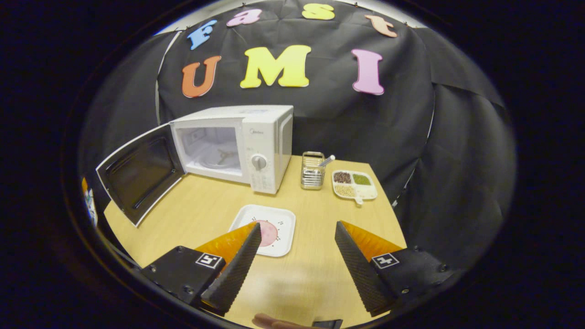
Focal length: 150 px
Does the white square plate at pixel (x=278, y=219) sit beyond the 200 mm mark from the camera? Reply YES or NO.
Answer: YES
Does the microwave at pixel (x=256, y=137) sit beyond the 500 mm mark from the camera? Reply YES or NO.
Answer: NO
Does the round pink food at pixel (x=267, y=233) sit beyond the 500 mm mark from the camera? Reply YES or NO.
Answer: NO
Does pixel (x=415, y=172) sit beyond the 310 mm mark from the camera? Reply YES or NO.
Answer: YES
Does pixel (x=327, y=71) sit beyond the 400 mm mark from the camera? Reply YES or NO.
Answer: YES
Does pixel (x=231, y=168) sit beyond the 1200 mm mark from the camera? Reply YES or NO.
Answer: NO
